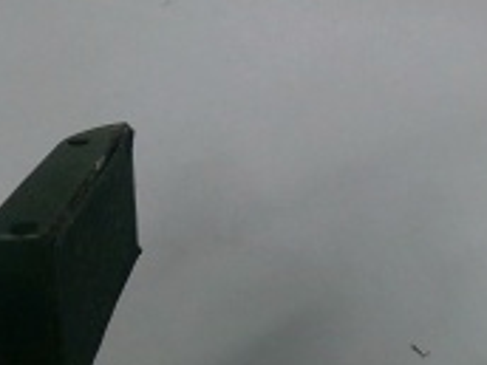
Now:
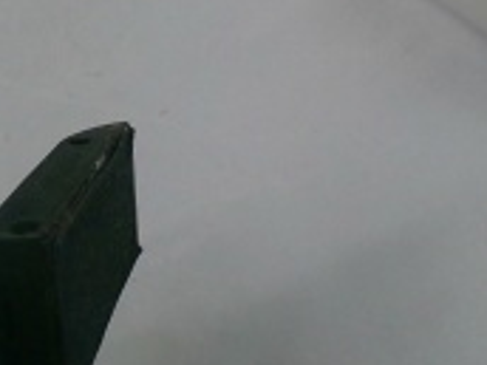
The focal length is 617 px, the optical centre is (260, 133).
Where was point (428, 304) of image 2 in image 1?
[458, 209]
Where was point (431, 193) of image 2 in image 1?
[462, 90]
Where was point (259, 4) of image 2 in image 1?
out of view
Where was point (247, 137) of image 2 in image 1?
[257, 31]
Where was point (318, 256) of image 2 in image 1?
[336, 158]
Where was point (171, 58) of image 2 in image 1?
out of view
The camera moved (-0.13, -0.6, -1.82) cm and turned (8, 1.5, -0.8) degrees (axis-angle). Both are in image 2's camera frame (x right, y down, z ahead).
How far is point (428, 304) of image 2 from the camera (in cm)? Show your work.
In image 1: (458, 209)
Lens distortion: small
With the camera's turn undone = (458, 209) rotated by (-8, -1.5, 0.8) degrees = (444, 300)
Disparity in x = 444 - 428 = 16 px
Pixels from centre = 444 - 260 = 184 px
Depth = (focal length * move right - pixels from centre * move ahead) / disparity = (617 * (-0.13) - 184 * (-1.82)) / 16 = (-80.21 - (-334.88)) / 16 = 254.67 / 16 = 15.9 cm
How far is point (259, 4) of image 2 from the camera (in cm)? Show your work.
In image 1: out of view, so can't triangulate
Depth ~ 25.0 cm
